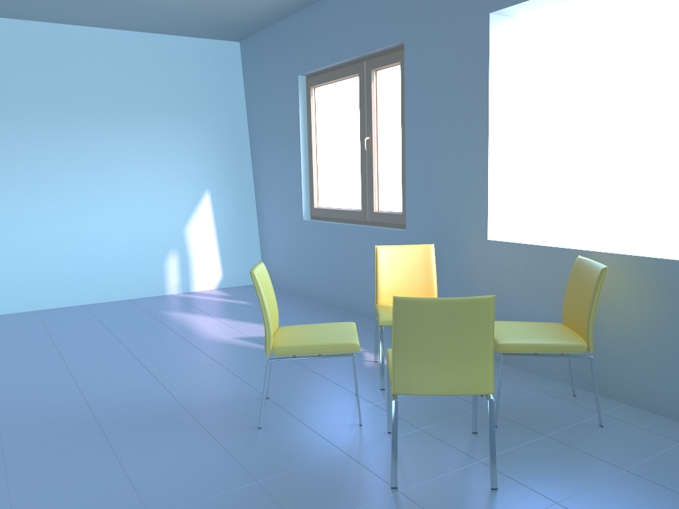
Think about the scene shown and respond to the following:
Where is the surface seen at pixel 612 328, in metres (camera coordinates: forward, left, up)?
(2.81, -1.30, -0.35)

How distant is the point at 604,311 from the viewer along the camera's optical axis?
2.83 m

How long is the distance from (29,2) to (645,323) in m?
4.83

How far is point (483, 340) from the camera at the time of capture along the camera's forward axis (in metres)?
2.03

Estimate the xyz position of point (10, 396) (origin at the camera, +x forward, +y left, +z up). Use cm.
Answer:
(309, 173, -75)

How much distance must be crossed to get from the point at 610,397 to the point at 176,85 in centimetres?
473

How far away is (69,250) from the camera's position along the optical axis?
522cm

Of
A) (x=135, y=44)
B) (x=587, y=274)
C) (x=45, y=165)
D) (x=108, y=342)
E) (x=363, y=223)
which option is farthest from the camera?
(x=135, y=44)

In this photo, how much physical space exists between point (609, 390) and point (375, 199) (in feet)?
7.18

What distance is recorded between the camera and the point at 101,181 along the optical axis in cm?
535

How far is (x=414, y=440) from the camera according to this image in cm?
247

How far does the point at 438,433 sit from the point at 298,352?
70 cm

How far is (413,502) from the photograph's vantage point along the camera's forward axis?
201 centimetres

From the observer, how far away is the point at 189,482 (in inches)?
85.4

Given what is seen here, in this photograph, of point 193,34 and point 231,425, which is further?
point 193,34

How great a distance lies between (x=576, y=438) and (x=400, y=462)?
0.77 m

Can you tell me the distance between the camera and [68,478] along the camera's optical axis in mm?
2223

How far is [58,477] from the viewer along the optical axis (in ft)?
7.33

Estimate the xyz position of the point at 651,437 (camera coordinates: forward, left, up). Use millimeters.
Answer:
(2439, -1294, -758)

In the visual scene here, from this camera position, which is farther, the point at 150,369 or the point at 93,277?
the point at 93,277

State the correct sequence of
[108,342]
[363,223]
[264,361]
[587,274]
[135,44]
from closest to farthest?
[587,274] → [264,361] → [108,342] → [363,223] → [135,44]

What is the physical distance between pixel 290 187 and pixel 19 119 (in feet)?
7.80

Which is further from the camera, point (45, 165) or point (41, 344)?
point (45, 165)
